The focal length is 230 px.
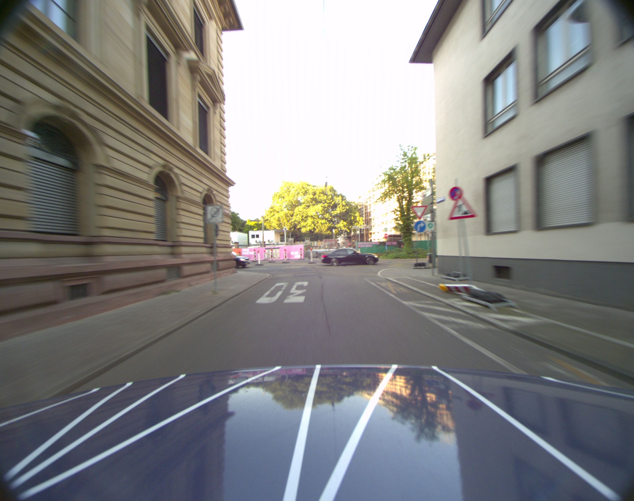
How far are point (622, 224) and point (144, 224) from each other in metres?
11.8

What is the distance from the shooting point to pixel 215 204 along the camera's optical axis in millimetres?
12325

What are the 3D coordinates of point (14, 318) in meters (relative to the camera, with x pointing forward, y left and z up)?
(3.98, 5.30, -1.19)

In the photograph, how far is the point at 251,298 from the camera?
315 inches

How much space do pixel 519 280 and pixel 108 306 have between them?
36.8ft

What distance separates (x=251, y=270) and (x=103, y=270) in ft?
42.8

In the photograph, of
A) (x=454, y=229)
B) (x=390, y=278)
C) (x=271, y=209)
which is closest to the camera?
(x=454, y=229)

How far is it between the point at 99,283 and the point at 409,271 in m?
14.0

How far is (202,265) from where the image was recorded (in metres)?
10.5

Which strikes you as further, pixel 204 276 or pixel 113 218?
pixel 204 276

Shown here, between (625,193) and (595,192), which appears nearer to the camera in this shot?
(625,193)

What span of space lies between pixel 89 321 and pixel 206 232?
24.5 ft

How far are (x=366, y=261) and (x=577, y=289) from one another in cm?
1409

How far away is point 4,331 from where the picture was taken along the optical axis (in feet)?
12.4

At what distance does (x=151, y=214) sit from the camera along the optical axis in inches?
299

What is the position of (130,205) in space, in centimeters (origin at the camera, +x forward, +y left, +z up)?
(673, 551, 132)

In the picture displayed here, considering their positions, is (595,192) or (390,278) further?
(390,278)

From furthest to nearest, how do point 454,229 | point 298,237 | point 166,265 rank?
1. point 298,237
2. point 454,229
3. point 166,265

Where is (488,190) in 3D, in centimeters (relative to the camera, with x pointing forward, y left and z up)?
(797, -606, 211)

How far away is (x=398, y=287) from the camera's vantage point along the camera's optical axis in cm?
951

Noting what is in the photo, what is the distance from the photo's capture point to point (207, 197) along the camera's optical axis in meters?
11.5

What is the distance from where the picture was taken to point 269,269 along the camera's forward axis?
18637 millimetres

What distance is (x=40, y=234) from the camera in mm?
4906
